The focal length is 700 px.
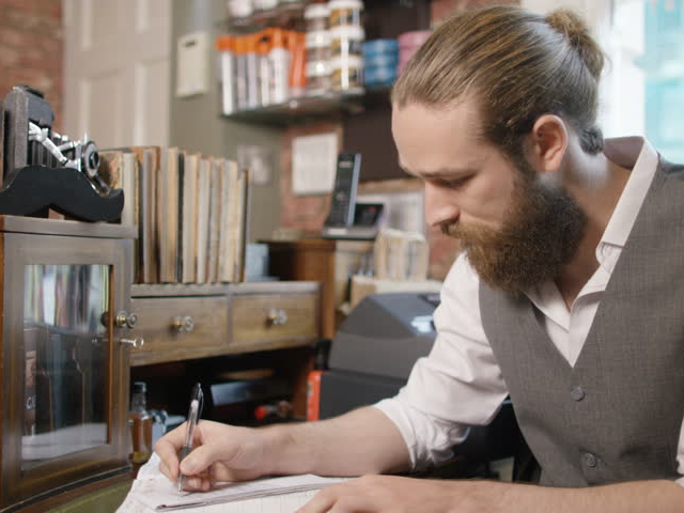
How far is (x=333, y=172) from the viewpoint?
2.52m

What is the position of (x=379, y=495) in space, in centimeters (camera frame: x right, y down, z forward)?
(4, 26, 77)

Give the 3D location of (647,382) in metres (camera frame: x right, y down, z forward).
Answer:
(0.39, 0.16, 0.87)

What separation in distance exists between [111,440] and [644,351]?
31.3 inches

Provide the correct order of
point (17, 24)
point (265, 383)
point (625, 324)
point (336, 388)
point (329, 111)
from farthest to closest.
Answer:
point (17, 24), point (329, 111), point (265, 383), point (336, 388), point (625, 324)

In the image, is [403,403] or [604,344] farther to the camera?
[403,403]

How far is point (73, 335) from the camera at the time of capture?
3.50 feet

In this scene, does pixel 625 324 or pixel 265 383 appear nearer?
pixel 625 324

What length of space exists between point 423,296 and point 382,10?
1137 millimetres

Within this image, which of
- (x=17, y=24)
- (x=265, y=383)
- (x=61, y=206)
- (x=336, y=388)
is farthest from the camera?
(x=17, y=24)

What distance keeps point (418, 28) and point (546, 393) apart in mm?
1567

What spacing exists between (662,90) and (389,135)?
87 cm

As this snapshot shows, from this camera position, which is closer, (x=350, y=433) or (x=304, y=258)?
(x=350, y=433)

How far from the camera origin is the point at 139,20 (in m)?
2.96

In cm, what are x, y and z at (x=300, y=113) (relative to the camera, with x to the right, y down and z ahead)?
(-15, -52, 253)

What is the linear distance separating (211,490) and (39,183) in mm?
494

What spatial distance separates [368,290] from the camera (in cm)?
188

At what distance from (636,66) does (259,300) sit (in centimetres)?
120

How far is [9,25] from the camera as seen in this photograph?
126 inches

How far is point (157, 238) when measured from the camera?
1374 millimetres

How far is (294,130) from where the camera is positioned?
2.67m

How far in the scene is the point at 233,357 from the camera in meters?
1.89

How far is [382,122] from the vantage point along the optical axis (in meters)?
2.35
